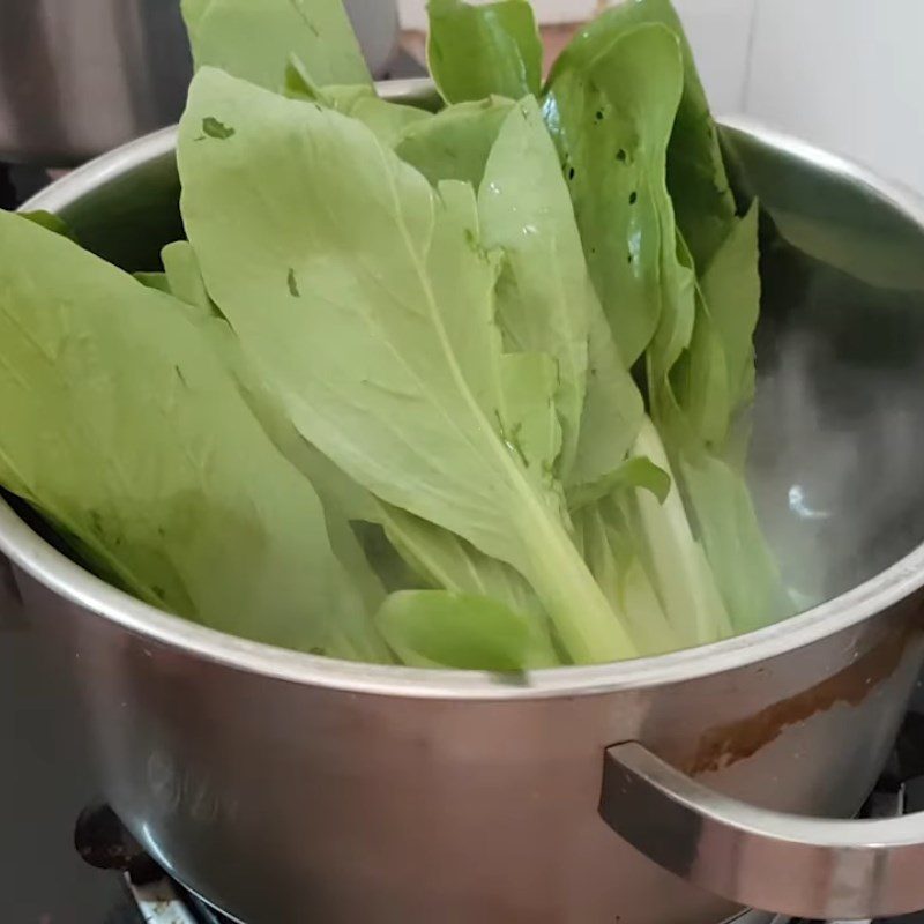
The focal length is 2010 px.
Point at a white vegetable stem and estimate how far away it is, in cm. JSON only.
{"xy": [677, 556], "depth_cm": 57.5}
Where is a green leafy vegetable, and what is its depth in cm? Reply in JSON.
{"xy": [382, 333], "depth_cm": 50.1}
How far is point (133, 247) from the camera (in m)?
0.62
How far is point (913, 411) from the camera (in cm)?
61.2
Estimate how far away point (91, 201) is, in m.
0.59
